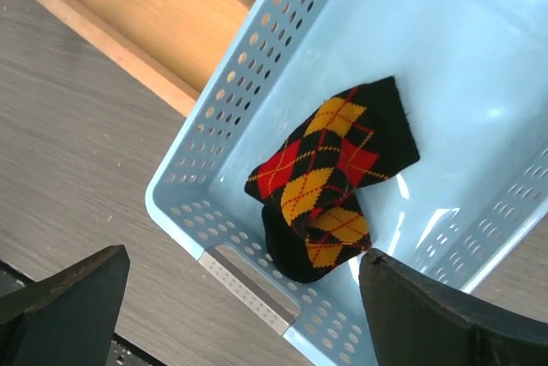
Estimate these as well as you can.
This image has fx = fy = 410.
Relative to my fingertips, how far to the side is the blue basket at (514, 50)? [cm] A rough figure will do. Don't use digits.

right by nineteen centimetres

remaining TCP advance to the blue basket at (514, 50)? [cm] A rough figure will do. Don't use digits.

eighteen centimetres

